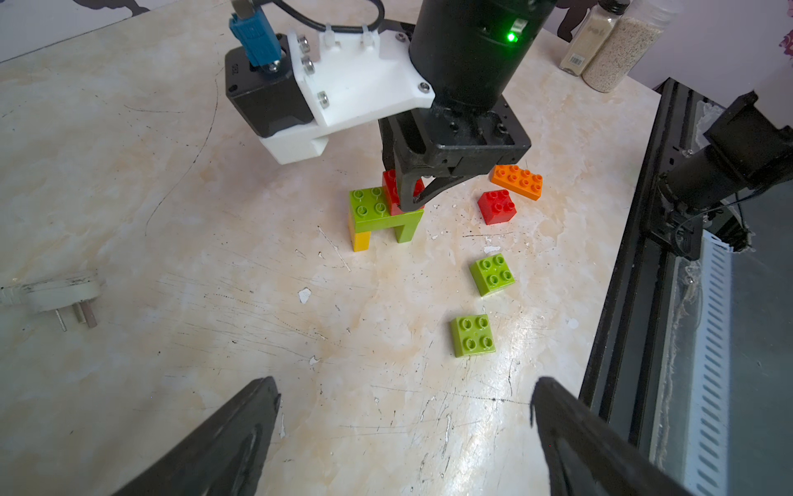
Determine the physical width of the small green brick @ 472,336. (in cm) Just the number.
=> 3.5
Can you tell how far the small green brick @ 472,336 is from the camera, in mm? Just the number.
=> 249
